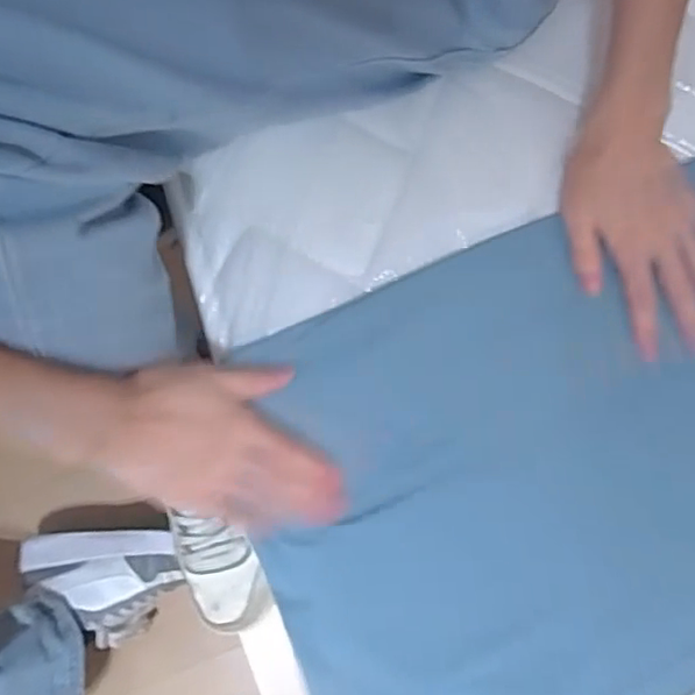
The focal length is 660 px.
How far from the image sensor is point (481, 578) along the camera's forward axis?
1.473ft

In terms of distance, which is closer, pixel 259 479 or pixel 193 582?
pixel 259 479

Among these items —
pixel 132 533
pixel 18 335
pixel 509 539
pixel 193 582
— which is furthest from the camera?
pixel 132 533

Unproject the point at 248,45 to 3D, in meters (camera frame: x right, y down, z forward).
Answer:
(-0.051, -0.159, 0.335)

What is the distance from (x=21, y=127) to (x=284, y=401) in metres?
0.260

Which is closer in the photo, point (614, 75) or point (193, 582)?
point (614, 75)

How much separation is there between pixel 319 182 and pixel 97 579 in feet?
2.057

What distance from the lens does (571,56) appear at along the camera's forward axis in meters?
0.464

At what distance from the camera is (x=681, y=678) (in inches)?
17.11

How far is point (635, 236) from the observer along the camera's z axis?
1.432 feet

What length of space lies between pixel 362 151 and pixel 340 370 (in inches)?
6.43

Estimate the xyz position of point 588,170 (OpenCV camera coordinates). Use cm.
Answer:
(17.1, -12.5, 43.7)

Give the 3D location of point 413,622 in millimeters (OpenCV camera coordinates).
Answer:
(47, 179, 459)

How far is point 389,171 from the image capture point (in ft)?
1.572

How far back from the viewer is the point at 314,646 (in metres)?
0.465

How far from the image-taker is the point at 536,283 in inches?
18.10

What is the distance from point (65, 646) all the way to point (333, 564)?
19.99 inches

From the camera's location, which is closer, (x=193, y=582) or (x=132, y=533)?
(x=193, y=582)

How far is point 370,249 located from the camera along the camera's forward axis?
1.565ft

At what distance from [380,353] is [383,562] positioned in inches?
5.64

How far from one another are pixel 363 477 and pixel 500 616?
125mm

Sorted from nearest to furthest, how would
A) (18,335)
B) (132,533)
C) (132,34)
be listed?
1. (132,34)
2. (18,335)
3. (132,533)

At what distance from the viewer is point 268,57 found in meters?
0.344
